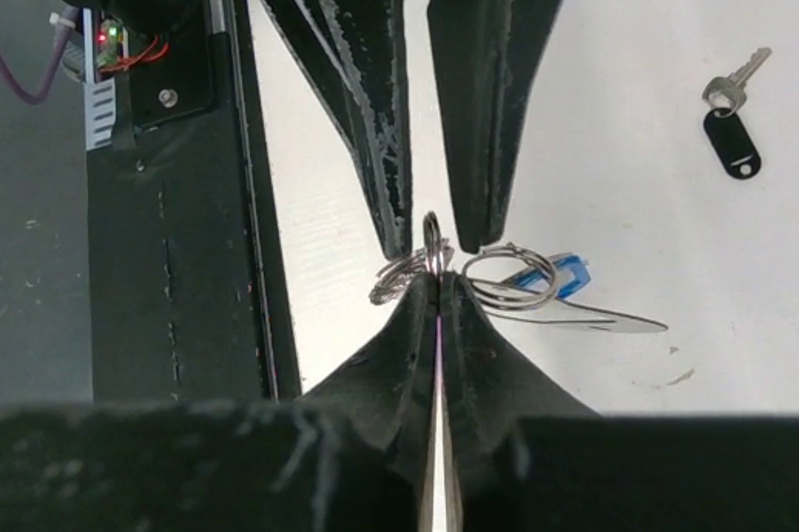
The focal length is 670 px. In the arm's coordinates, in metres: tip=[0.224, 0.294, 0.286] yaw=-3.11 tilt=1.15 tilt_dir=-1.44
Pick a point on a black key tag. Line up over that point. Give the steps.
Black key tag: at (728, 134)
Where the gripper would land: (541, 351)
Gap right in the image ≈ 0.121 m
Gap up in the image ≈ 0.127 m
Image right, in the arm's axes = (cos(yaw), sin(yaw)) = (cos(-3.11), sin(-3.11)) = (-1.000, -0.032)
Image up, in the arm's axes = (-sin(yaw), cos(yaw)) = (0.032, -1.000)
Move = gap right × image right + gap up × image up = 0.121 × (-1.000, -0.032) + 0.127 × (0.032, -1.000) = (-0.117, -0.131) m
New position = tip + move = (0.224, 0.294) + (-0.117, -0.131) = (0.107, 0.163) m
Length of the move = √((-0.117)² + (-0.131)²) = 0.176 m
Already lined up (within 0.02 m)? 0.176 ≥ 0.02, so no
